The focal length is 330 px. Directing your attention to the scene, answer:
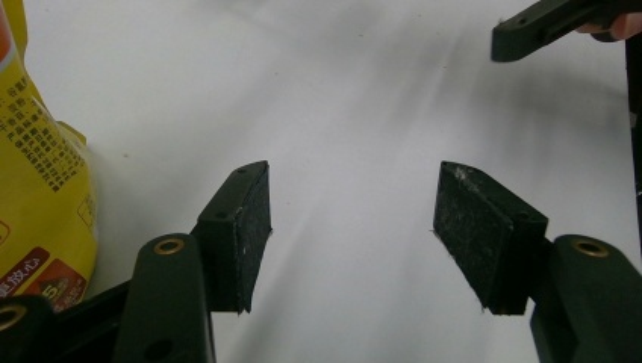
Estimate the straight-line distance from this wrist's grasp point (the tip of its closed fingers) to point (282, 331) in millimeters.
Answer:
83

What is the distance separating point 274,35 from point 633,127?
319mm

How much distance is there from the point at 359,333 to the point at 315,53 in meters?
0.19

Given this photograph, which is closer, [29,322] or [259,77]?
[29,322]

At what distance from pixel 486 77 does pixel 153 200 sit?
26.6 centimetres

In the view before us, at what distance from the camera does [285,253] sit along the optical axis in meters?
0.17

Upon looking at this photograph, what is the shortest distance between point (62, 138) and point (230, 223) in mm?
68

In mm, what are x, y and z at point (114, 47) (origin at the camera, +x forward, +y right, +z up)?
(207, -131, 85)

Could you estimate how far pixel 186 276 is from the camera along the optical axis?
0.06m

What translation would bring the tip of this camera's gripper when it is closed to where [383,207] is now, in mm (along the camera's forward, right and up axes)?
(83, 27, -14)

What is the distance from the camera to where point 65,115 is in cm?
17.9

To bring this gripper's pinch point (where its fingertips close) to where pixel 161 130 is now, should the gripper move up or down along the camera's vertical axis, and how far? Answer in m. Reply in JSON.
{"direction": "up", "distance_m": 0.031}

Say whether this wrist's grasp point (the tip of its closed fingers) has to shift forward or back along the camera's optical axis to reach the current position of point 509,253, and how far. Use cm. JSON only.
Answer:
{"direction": "back", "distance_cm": 3.9}

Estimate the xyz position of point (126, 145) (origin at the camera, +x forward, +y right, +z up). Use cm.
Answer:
(17.8, -10.6, 1.9)

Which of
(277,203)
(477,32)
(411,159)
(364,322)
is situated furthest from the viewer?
(477,32)

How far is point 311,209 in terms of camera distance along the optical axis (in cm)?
18.3

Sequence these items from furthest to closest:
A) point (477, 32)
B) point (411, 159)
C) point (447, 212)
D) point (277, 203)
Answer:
1. point (477, 32)
2. point (411, 159)
3. point (277, 203)
4. point (447, 212)

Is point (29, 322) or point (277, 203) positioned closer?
point (29, 322)

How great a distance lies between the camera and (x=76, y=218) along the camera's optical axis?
0.11m

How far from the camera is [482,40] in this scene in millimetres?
298

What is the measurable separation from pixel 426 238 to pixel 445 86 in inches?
5.17

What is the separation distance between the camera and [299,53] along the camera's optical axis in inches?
9.44

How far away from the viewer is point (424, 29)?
0.941 feet

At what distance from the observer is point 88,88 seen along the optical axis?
0.19m

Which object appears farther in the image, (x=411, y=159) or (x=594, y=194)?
(x=594, y=194)

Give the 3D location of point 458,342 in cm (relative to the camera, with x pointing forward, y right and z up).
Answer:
(16.6, 7.0, -8.2)

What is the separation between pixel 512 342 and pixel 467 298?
1.21 inches
